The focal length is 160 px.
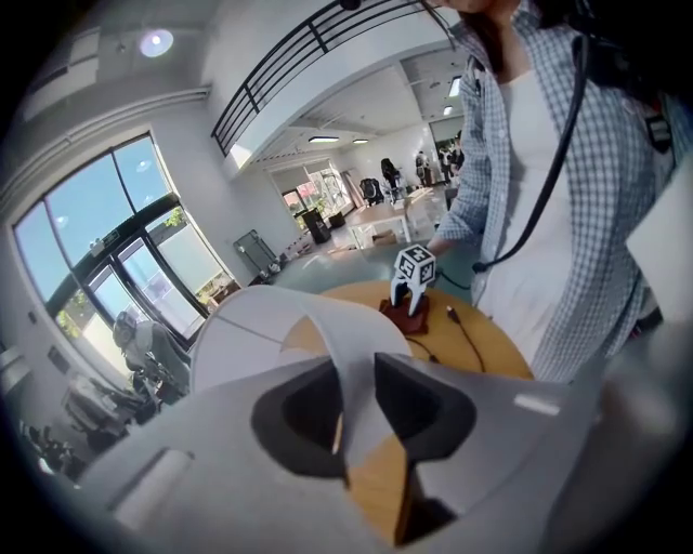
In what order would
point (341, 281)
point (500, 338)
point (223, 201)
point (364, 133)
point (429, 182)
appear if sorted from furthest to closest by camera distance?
1. point (429, 182)
2. point (364, 133)
3. point (223, 201)
4. point (341, 281)
5. point (500, 338)

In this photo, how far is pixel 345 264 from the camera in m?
2.502

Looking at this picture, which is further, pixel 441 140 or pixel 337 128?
pixel 441 140

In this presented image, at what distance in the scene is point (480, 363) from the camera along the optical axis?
28.5cm

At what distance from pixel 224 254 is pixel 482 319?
386.2cm

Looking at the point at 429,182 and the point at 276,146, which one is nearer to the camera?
the point at 276,146

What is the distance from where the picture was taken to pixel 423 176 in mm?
5088

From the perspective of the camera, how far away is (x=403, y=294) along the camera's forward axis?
485 millimetres

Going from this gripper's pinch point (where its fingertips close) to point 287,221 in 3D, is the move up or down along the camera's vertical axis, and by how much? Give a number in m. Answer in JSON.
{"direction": "up", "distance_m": 1.497}

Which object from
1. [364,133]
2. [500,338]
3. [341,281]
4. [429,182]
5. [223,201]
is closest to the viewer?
[500,338]

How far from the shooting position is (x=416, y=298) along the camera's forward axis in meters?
0.419

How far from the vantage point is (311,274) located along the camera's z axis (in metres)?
2.684

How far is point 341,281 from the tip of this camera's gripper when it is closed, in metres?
2.048

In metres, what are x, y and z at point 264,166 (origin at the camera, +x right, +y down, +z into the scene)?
(-2.282, -2.813, 3.431)

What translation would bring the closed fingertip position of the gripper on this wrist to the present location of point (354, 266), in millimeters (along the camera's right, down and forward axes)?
(7, -178, 2238)

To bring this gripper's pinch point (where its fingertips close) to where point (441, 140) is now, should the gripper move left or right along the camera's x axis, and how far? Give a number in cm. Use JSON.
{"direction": "right", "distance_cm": 302.0}

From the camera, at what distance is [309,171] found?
16.033 feet

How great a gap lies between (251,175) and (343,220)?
10.156ft

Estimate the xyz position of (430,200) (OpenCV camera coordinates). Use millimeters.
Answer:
(2251, -2197, 4301)

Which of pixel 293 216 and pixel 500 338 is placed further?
pixel 293 216

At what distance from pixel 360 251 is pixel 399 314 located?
2.267 m

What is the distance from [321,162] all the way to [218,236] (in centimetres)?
455.7

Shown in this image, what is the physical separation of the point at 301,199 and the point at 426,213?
362.8cm

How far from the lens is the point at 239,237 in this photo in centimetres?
304.8

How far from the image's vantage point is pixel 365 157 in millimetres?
5601

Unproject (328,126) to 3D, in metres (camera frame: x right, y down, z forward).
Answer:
(-0.552, -3.299, 2.834)

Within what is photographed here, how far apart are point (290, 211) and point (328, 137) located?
2.129m
